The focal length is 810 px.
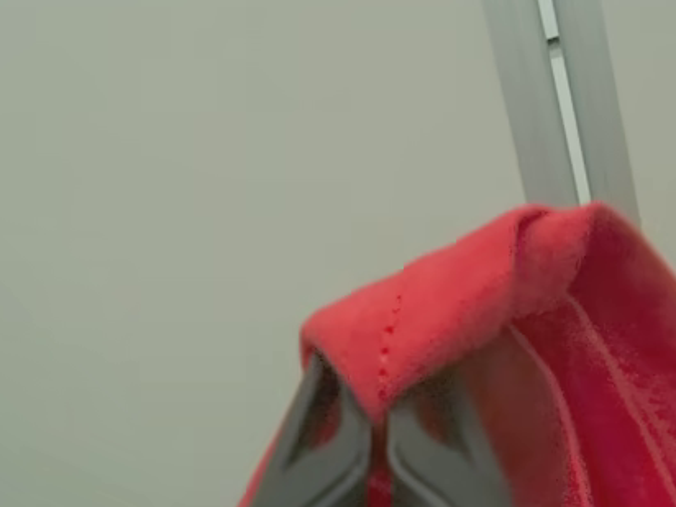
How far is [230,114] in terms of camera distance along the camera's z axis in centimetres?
69.2

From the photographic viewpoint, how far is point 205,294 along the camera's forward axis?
74.7cm

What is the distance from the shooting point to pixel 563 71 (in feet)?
1.874

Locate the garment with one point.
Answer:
(612,432)

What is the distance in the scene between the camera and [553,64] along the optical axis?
1.875ft

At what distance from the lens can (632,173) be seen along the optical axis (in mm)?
565

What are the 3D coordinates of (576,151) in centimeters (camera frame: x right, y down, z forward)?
(17.1, -7.2, 57.9)

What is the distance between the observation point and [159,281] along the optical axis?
2.516ft

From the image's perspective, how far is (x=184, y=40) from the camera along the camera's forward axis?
0.697 m

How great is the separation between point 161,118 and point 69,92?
4.22 inches

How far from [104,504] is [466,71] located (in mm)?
598

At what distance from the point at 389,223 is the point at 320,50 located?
0.484 ft

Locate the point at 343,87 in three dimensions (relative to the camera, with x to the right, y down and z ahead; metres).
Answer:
(0.005, -0.130, 0.642)

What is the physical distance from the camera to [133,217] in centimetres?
76.4
